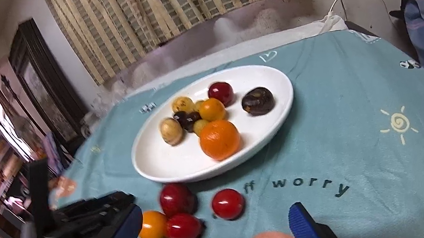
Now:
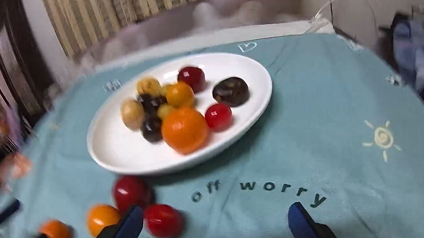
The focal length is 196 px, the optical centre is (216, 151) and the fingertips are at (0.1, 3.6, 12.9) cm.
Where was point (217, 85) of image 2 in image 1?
[245, 96]
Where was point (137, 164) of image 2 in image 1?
[179, 173]
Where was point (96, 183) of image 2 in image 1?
[142, 194]
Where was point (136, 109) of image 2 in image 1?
[173, 126]
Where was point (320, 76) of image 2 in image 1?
[337, 74]
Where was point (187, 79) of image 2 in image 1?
[217, 94]
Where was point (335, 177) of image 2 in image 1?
[356, 167]
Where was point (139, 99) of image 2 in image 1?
[175, 117]
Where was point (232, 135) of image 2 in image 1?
[261, 139]
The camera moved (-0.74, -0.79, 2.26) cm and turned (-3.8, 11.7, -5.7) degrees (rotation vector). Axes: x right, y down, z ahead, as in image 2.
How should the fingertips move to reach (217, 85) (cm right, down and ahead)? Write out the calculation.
Match in image 1: (245, 96)
Lens distortion: small
Corrected for the turn = (245, 96) rotated by (3.8, -11.7, 5.7) degrees = (211, 84)
Shift in x = 211 - 217 = -6 px, too small to triangulate
Depth ≈ 23.8 cm
Right of the camera ≈ 0.1 cm
Down from the camera ≈ -8.5 cm
Offset = (right, down, depth) - fingertips = (0.1, -8.5, 23.8) - (0.1, 3.6, 12.9) = (0.0, -12.1, 10.9) cm
Would closing now pinch that exact spot? no
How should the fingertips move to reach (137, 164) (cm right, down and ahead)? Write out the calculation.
Match in image 1: (179, 173)
Lens distortion: small
Corrected for the turn = (179, 173) rotated by (3.8, -11.7, 5.7) degrees = (134, 155)
Shift in y = 155 - 164 = -9 px, too small to triangulate
Depth ≈ 21.0 cm
Right of the camera ≈ -9.0 cm
Down from the camera ≈ 1.4 cm
Offset = (right, down, depth) - fingertips = (-9.0, 1.4, 21.0) - (0.1, 3.6, 12.9) = (-9.1, -2.2, 8.1) cm
Would closing now pinch that exact spot? no
